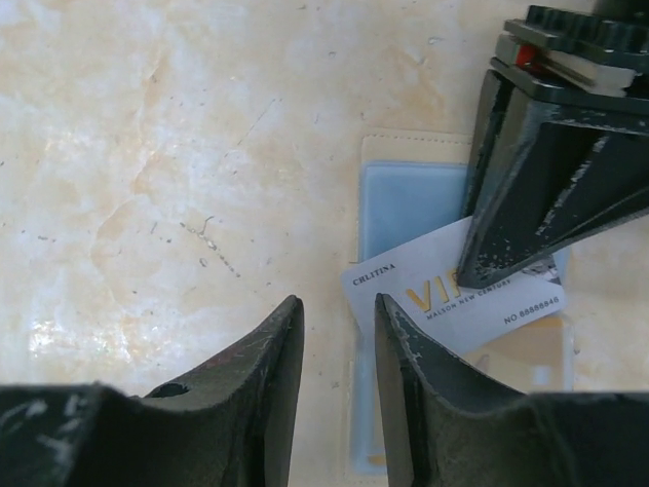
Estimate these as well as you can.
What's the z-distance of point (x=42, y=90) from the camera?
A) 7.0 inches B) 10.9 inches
A
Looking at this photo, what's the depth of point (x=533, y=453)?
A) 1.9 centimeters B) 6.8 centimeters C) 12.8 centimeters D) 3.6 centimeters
D
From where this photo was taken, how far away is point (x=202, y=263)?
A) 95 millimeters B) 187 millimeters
B
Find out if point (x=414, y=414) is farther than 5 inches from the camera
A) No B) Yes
A
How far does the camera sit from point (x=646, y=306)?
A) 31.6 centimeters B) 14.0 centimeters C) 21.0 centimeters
C
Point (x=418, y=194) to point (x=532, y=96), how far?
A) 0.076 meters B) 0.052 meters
A
